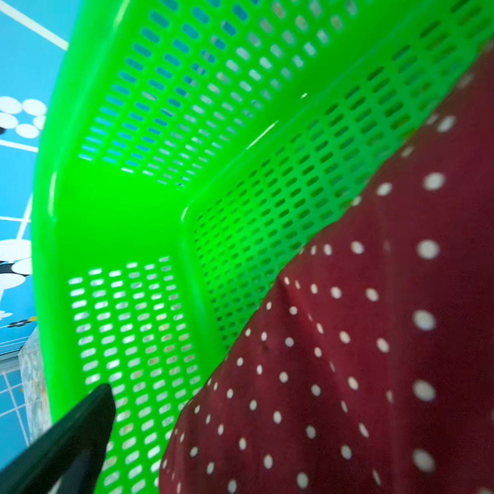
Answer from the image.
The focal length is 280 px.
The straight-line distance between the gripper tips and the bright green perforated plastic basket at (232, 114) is 15.3 centimeters.
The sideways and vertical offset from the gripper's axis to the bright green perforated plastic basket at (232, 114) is 0.6 centimeters to the left and 7.7 centimeters up.
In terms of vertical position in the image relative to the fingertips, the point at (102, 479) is further down.
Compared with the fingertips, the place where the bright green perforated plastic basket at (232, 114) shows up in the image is higher.
